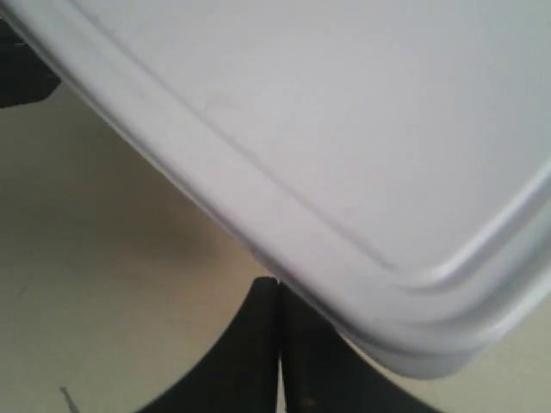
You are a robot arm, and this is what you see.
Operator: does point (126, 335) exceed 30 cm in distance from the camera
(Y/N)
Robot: N
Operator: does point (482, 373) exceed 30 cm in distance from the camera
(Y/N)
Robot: N
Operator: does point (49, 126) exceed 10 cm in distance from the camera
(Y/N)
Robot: Y
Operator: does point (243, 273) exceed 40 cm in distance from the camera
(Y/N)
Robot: N
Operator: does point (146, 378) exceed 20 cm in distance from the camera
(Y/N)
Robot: N
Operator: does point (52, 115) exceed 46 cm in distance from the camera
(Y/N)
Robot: N
